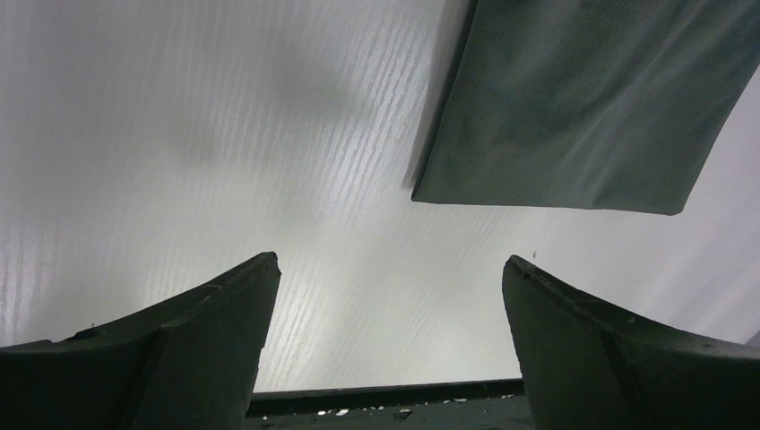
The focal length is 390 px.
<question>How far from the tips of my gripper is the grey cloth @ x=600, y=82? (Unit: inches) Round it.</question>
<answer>Estimated at 6 inches.</answer>
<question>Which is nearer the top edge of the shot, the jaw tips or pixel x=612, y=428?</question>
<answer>The jaw tips are nearer the top of the shot than pixel x=612, y=428.</answer>
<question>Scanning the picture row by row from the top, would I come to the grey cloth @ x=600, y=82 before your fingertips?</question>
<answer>Yes.</answer>
